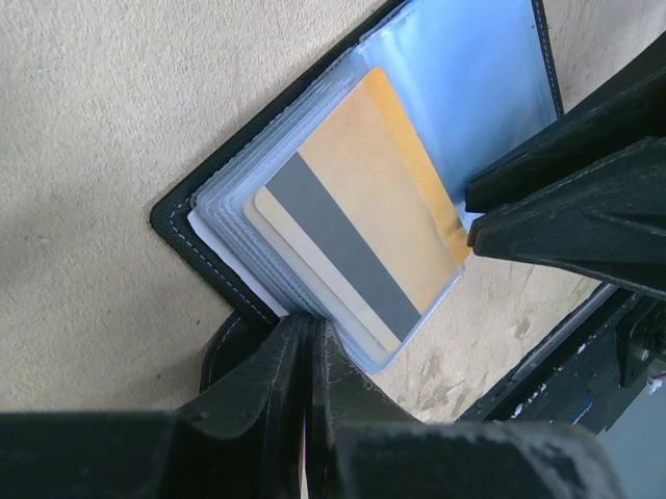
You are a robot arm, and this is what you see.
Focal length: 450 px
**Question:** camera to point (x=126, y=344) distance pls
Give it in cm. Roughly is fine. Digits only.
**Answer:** 12

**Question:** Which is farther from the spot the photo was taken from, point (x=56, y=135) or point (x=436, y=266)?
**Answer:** point (x=436, y=266)

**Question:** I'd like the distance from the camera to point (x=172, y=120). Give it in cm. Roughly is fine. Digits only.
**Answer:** 11

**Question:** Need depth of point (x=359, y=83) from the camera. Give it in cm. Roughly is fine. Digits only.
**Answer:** 12

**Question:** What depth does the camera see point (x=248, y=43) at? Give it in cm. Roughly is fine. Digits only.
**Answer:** 12

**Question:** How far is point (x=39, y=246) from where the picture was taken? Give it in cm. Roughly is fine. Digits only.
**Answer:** 10

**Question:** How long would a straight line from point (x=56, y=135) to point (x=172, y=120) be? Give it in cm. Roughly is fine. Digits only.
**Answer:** 3

